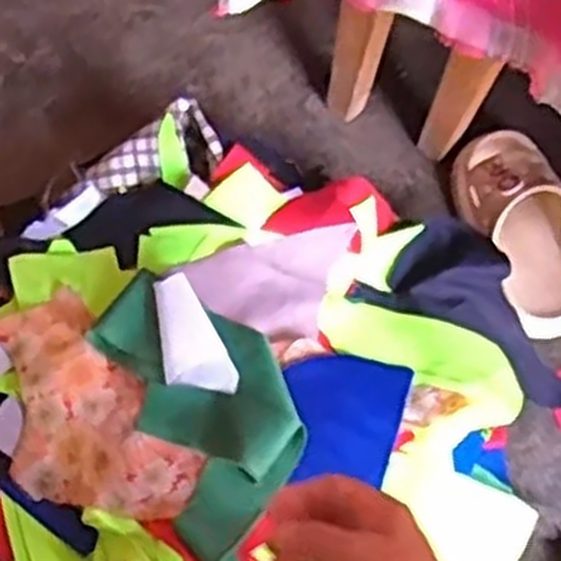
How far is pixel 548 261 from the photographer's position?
3.096 ft

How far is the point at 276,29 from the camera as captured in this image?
42.92 inches

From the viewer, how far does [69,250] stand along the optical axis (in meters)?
0.842

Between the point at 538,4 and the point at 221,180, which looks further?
the point at 221,180

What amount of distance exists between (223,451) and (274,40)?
52.8 centimetres

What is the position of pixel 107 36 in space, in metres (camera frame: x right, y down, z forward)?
(-0.193, -0.273, 1.073)

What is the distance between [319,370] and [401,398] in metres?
0.073

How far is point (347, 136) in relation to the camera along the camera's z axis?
103.0 centimetres

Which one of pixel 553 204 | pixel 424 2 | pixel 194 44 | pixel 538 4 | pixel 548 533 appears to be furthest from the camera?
pixel 194 44

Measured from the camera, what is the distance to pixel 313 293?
33.19 inches

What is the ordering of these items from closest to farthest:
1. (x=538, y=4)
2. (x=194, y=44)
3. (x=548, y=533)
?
(x=538, y=4), (x=548, y=533), (x=194, y=44)

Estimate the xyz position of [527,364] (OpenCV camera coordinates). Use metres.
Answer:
(0.225, 0.077, 0.901)

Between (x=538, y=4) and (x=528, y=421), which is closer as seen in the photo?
(x=538, y=4)

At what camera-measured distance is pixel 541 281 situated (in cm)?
94.0

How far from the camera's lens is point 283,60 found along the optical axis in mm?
1067

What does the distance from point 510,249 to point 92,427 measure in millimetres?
438

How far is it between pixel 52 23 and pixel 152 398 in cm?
52.5

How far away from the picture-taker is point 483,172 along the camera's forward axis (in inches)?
37.82

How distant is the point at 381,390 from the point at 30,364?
0.954ft

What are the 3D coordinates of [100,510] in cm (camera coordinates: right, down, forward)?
(-13.9, 17.7, 73.2)

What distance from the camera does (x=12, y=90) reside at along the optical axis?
1.031 metres

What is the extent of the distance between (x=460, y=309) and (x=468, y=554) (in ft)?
0.704

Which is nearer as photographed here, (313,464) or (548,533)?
(313,464)
